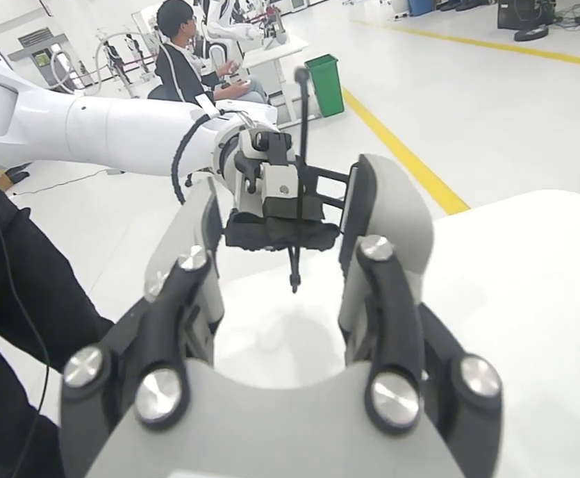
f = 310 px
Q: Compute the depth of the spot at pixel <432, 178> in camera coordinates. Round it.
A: about 1.6 metres
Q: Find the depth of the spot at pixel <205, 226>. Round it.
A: about 0.1 metres
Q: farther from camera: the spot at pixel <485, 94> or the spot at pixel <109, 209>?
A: the spot at pixel <109, 209>
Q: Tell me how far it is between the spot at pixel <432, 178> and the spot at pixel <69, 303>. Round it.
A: about 1.6 metres
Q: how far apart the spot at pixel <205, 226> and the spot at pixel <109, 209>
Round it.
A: about 2.8 metres
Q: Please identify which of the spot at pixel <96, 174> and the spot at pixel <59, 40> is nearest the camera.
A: the spot at pixel <96, 174>
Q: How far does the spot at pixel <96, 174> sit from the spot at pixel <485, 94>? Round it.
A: about 3.7 metres
